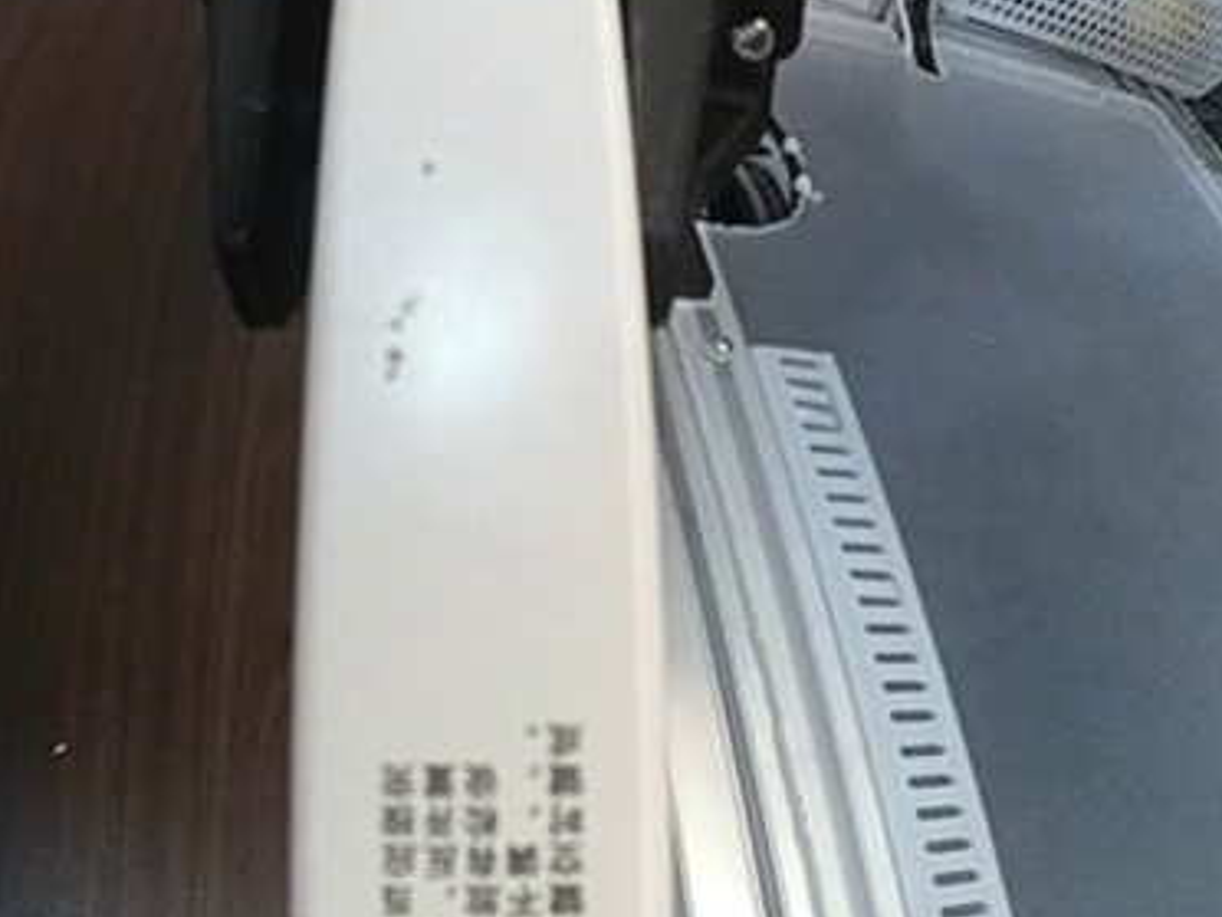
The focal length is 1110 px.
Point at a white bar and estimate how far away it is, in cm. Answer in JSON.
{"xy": [477, 560], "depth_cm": 8.3}
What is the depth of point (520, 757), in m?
0.079
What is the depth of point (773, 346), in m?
0.436
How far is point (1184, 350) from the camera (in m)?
0.506
